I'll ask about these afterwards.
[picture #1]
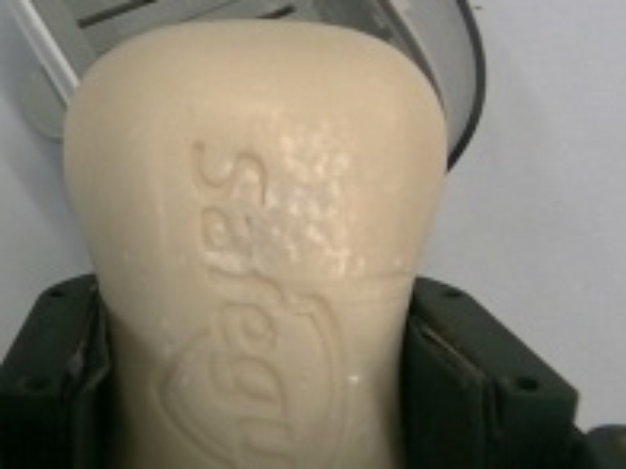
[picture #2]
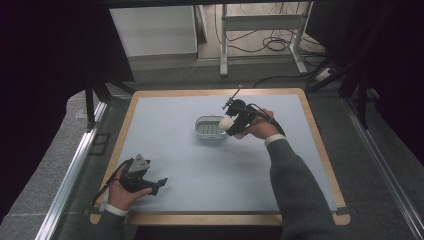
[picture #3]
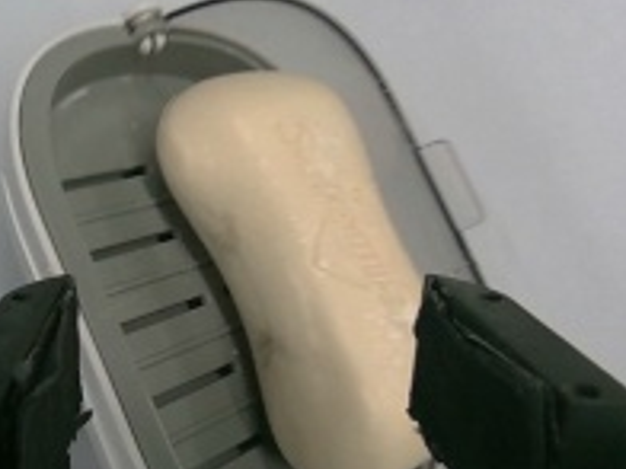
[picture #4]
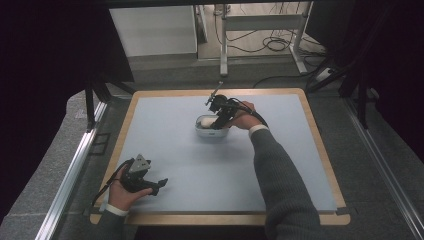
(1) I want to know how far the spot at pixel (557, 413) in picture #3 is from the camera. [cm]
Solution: Maybe 7.4 cm.
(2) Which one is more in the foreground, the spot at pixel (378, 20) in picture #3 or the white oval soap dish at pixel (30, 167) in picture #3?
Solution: The nearer one is the white oval soap dish at pixel (30, 167) in picture #3.
